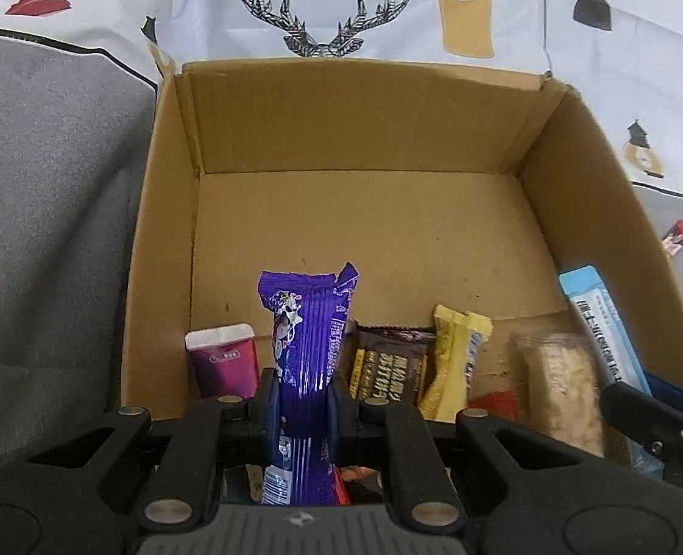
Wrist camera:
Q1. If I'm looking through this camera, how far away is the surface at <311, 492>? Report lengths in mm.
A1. ~129 mm.

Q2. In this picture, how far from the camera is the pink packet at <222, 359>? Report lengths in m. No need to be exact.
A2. ~0.25 m.

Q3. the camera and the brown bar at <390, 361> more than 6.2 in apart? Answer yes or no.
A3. Yes.

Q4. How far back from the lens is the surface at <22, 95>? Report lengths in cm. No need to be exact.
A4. ~19 cm.

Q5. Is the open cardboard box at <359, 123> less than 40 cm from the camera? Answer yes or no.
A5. Yes.

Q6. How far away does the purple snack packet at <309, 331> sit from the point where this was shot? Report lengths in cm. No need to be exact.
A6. ~14 cm.

